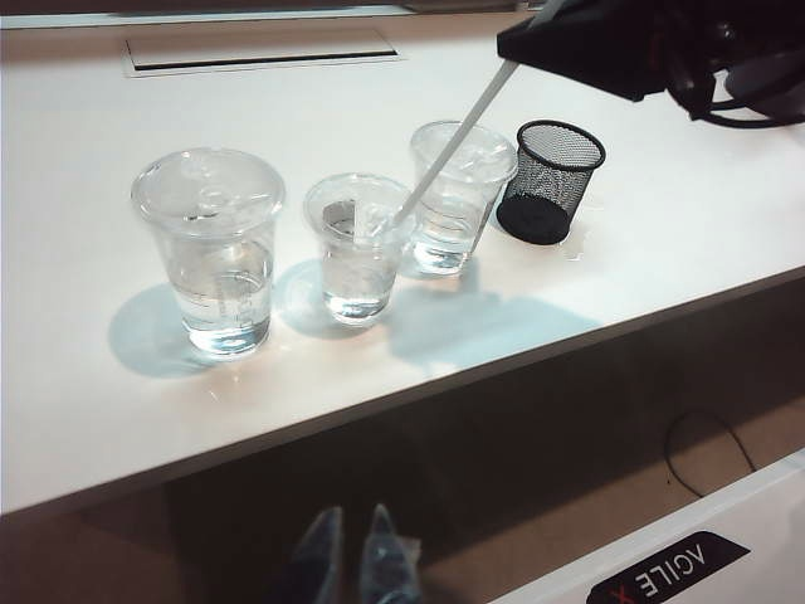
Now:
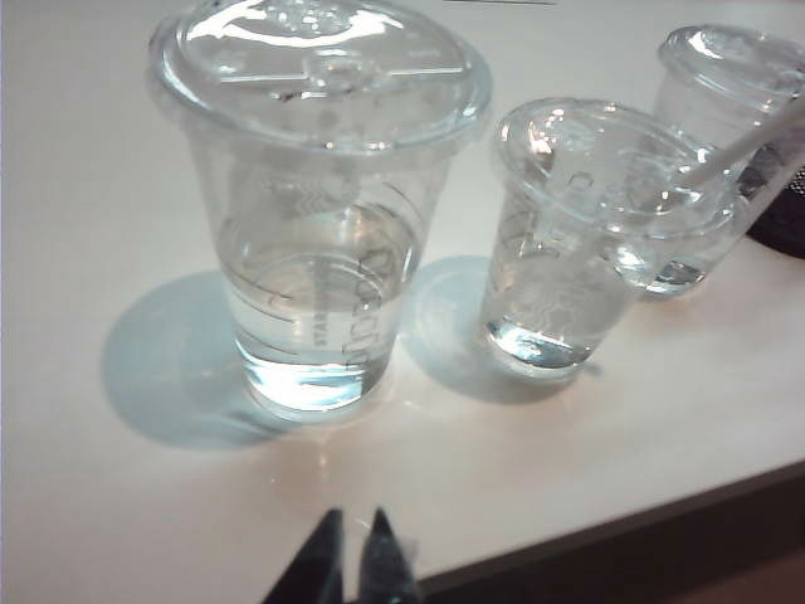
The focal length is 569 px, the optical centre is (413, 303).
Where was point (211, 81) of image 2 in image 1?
[161, 213]
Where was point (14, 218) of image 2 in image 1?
[38, 263]
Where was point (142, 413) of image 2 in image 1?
[136, 363]
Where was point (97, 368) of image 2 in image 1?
[107, 343]
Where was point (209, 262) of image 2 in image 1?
[164, 279]
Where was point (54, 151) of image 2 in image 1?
[52, 217]
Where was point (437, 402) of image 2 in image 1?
[298, 343]
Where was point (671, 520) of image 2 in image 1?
[425, 390]
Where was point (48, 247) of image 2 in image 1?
[63, 279]
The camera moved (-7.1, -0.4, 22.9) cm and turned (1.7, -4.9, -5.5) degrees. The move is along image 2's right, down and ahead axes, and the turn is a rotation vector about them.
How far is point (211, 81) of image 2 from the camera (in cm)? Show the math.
In image 1: (161, 213)
Lens distortion: small
With the camera's turn undone = (161, 213) rotated by (-1.7, 4.9, 5.5) degrees = (227, 212)
Disparity in y = 212 - 81 = 131 px
Pixels from centre = 212 - 303 = -91 px
Depth = (focal length * move down - pixels from centre * move ahead) / disparity = (569 * (-0.4) - (-91) * 22.9) / 131 = (-227.6 - (-2083.9)) / 131 = 1856.3 / 131 = 14.2 cm
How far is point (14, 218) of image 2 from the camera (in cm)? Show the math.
In image 1: (38, 263)
Lens distortion: small
With the camera's turn undone = (38, 263) rotated by (-1.7, 4.9, 5.5) degrees = (109, 250)
Disparity in x = 109 - 14 = 95 px
Pixels from centre = 109 - 413 = -304 px
Depth = (focal length * move right - pixels from centre * move ahead) / disparity = (569 * (-7.1) - (-304) * 22.9) / 95 = (-4039.9 - (-6961.6)) / 95 = 2921.7 / 95 = 30.8 cm
